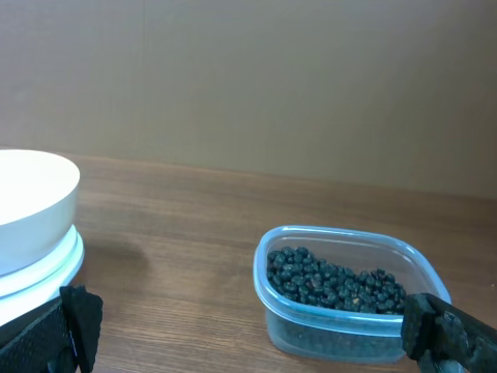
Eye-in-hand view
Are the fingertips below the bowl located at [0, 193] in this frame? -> yes
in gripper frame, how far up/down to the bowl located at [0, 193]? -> down by 3.5 inches
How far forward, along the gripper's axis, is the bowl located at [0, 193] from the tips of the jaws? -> 10.2 inches
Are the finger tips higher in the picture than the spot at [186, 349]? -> yes
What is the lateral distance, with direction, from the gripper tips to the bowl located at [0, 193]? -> left by 11.0 inches
